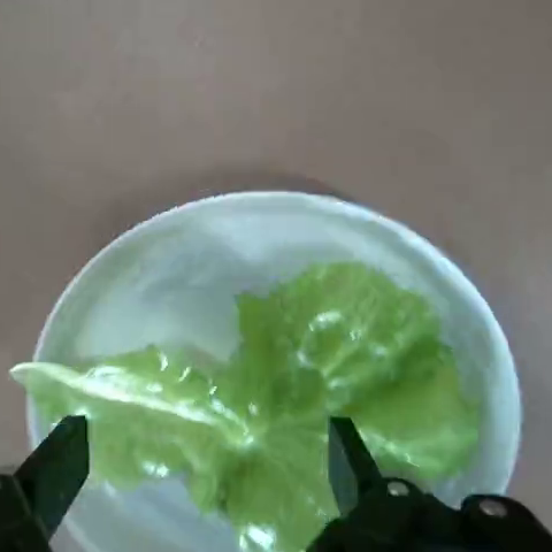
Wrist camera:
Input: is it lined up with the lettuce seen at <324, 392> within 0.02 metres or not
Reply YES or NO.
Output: NO
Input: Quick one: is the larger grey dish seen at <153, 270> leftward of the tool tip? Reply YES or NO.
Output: YES
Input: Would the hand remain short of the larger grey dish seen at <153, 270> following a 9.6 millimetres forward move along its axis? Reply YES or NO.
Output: YES
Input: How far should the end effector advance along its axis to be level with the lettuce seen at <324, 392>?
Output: 14 millimetres
